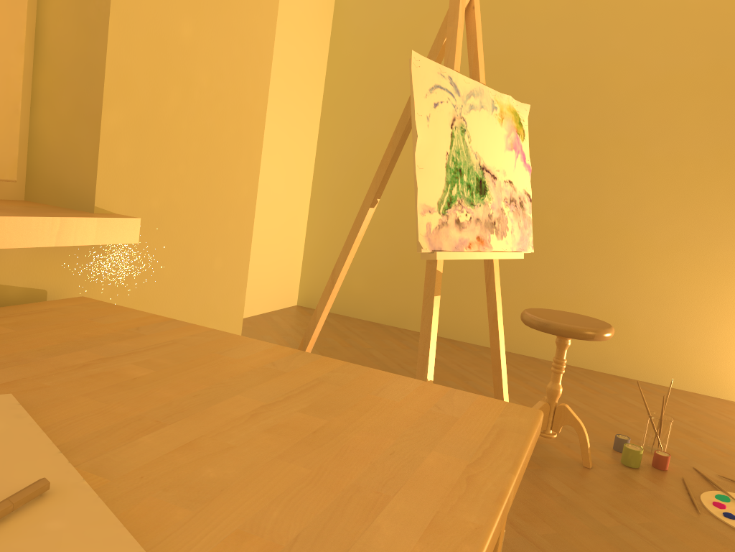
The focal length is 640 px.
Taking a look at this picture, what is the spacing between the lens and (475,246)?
2.62 metres

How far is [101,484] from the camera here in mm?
417

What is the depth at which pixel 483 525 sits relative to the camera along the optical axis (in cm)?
43

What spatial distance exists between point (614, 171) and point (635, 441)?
1777mm

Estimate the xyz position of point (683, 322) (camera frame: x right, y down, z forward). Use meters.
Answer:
(1.90, 0.28, 3.82)

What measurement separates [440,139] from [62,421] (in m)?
2.08

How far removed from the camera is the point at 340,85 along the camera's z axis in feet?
14.8

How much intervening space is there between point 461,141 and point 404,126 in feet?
1.29

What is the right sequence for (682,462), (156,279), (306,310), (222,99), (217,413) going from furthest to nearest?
(306,310) > (682,462) > (222,99) > (156,279) > (217,413)

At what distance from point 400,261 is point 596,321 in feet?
6.86

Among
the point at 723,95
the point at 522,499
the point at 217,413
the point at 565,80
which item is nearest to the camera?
the point at 217,413

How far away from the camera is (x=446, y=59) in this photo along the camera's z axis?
8.51 ft

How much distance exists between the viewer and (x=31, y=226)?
0.82 m

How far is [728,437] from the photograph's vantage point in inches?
120

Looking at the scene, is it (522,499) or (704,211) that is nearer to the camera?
(522,499)

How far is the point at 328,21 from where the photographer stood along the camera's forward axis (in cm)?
446

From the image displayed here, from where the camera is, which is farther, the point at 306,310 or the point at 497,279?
the point at 306,310

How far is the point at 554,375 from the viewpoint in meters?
2.48

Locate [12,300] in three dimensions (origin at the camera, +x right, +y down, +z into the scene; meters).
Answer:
(-0.49, 0.03, 0.87)

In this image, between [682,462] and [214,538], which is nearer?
[214,538]

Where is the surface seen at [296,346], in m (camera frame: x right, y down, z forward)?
(-0.40, 0.40, 3.62)

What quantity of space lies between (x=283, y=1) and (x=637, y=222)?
2542 mm

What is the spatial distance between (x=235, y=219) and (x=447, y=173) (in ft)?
4.24
